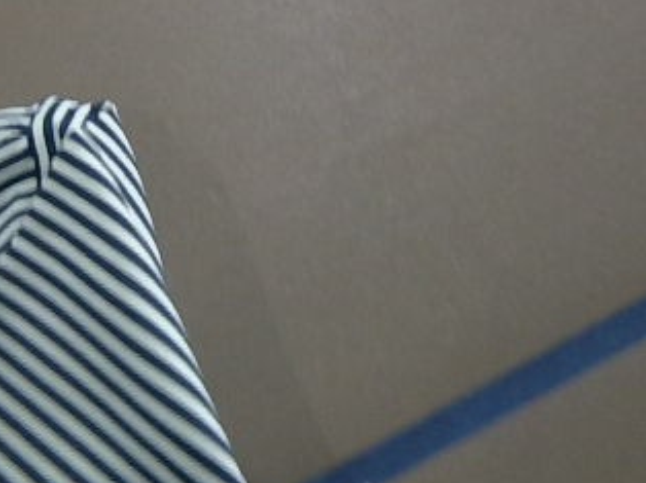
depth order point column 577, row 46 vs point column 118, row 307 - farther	Point column 577, row 46
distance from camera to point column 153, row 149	29.9 centimeters
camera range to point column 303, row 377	26.9 centimeters
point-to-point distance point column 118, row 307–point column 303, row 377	5.5 centimeters
